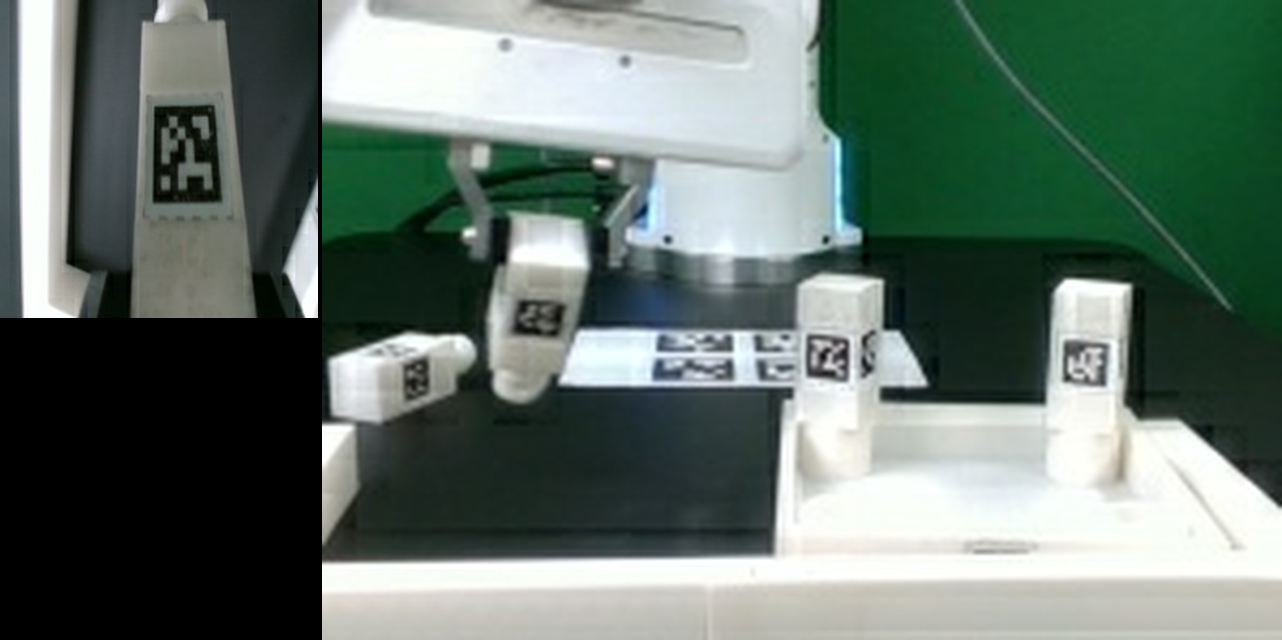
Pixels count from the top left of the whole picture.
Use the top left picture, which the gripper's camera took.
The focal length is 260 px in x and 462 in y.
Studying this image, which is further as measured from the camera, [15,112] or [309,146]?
[15,112]

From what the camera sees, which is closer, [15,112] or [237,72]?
[237,72]

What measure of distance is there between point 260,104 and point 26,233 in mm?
177

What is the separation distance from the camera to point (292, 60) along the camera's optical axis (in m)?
0.163

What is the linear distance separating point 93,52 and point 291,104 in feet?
0.453

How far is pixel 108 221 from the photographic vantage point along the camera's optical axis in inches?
8.58

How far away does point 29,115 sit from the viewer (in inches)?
6.74

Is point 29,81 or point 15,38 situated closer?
point 29,81

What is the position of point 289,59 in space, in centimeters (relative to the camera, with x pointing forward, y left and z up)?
(16.3, -8.5, 3.6)

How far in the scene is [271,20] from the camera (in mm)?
160

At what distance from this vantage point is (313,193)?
184 mm

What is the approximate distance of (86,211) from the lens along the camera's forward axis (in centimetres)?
21.9

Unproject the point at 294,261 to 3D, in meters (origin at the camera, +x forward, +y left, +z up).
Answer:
(0.197, -0.105, -0.045)

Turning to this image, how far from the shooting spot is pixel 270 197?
0.619 feet

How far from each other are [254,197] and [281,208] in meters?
0.021

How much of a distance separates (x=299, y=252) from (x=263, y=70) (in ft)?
0.285

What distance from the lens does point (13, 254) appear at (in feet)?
0.801
